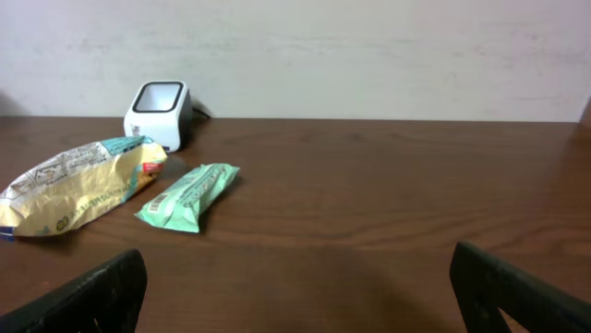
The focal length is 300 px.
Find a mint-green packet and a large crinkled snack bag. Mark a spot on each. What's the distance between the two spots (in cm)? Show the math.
Mint-green packet: pixel (171, 212), depth ≈ 32.7 cm
Large crinkled snack bag: pixel (85, 180), depth ≈ 34.4 cm
Difference across the image ≈ 11.2 cm
Depth difference = 34.4 − 32.7 = 1.7 cm
Straight-line distance = √(difference across the image² + depth difference²) = √(11.2² + 1.7²) = 11.3 cm
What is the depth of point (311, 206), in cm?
37.3
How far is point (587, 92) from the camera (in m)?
0.556
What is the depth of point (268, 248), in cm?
31.6
